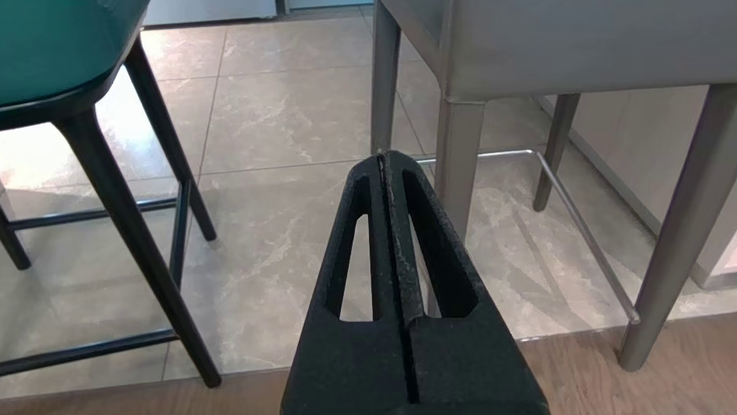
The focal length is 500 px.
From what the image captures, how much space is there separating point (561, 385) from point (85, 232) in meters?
1.046

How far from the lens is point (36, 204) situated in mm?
1209

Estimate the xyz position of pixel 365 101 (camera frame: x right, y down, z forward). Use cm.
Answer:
(-1.1, -34.7, 162.4)

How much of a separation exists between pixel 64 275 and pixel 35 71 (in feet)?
2.320

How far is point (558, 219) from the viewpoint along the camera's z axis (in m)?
1.179

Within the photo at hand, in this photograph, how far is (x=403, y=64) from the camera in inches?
72.12

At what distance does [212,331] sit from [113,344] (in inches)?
8.12

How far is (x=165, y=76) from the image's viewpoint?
5.803 feet

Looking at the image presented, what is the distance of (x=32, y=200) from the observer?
1.219m

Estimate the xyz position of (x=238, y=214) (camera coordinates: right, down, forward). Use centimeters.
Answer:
(-31.4, 1.5, 119.4)

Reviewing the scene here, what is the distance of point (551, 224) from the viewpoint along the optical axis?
1.166 m

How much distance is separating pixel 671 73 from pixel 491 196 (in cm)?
72.3

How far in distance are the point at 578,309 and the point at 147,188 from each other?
1040 millimetres

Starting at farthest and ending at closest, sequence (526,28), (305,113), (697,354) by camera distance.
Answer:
(305,113) → (697,354) → (526,28)

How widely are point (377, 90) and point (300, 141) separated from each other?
55.5cm

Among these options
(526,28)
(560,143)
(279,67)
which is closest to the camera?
(526,28)

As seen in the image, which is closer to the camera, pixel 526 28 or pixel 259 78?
pixel 526 28

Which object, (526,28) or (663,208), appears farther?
(663,208)

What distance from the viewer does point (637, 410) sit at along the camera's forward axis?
2.738 ft

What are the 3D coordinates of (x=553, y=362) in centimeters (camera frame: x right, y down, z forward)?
(32.0, 26.9, 89.8)

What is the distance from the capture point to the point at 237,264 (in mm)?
1068

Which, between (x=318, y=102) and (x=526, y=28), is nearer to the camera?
(x=526, y=28)

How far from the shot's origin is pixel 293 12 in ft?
7.450
